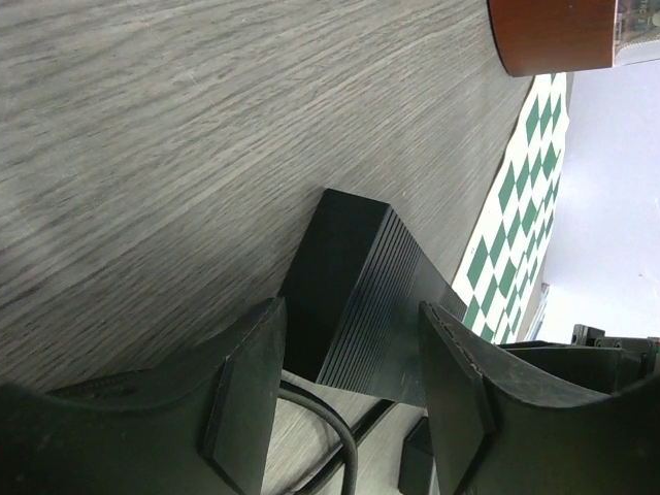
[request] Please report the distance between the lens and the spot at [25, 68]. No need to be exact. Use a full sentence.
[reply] The distance from the camera to the spot at [25, 68] is 8 cm.
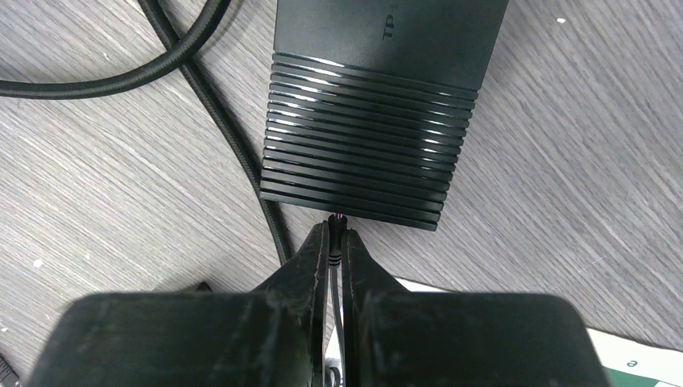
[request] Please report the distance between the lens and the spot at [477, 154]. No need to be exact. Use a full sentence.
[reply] The distance from the camera to the spot at [477, 154] is 14 cm.
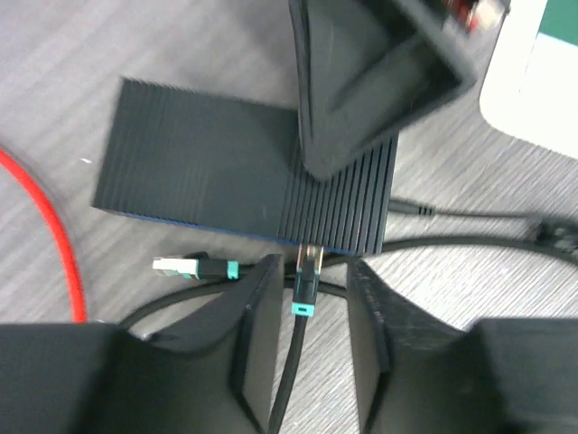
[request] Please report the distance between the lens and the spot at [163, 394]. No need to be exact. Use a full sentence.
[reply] The distance from the camera to the spot at [163, 394] is 5 cm.
